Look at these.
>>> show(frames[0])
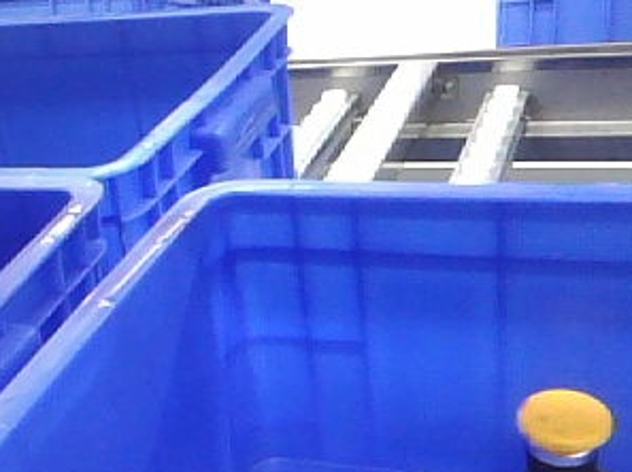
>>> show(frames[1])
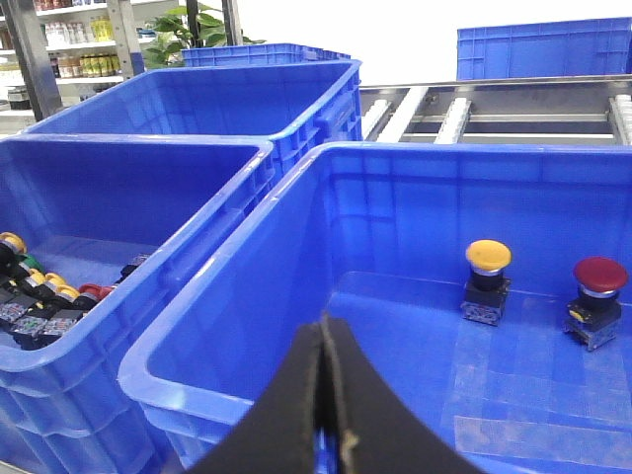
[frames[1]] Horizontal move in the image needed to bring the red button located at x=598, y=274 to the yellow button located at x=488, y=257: left.
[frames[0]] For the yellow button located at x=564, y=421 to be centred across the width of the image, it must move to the left.
